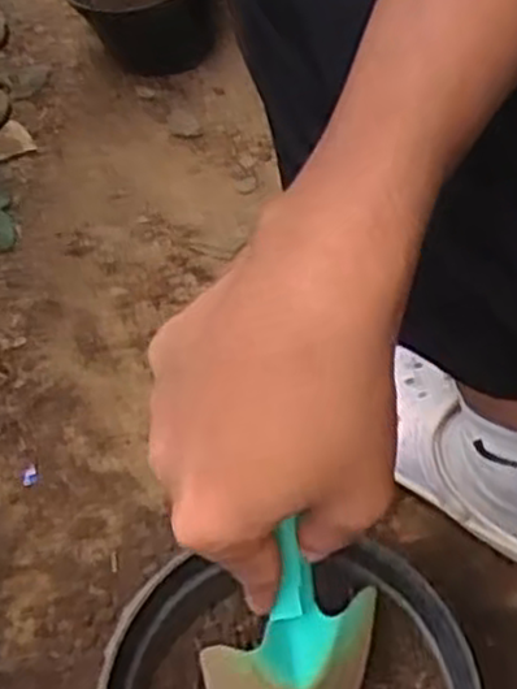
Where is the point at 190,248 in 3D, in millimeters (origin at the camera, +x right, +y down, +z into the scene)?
(-67, -95, 903)

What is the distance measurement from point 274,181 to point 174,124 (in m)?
0.13

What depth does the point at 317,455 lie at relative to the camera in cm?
28.7

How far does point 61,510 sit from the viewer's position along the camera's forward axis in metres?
0.80

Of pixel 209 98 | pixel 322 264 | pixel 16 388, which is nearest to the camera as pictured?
pixel 322 264

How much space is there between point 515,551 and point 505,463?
103mm

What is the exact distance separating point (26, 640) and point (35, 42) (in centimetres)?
67.7

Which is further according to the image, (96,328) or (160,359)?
(96,328)

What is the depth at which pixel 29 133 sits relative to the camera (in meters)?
0.99

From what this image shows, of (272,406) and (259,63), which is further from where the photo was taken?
(259,63)

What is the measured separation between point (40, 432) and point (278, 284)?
590 millimetres

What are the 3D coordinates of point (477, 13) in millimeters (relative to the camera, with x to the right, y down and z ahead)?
(75, -112, 297)

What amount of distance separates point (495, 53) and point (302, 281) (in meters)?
0.11

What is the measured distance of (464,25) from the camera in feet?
0.96

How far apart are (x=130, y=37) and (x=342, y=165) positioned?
750 mm

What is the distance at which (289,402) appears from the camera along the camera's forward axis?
0.924 ft

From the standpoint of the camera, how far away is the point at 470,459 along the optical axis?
669 mm

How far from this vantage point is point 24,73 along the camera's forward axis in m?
1.04

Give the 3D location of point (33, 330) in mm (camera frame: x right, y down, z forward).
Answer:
(-211, -15, 876)

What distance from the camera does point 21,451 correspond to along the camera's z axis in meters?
0.82

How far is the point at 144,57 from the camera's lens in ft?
3.35

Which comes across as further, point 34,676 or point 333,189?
point 34,676

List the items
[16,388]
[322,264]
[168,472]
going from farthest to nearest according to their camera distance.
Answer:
[16,388] > [168,472] > [322,264]
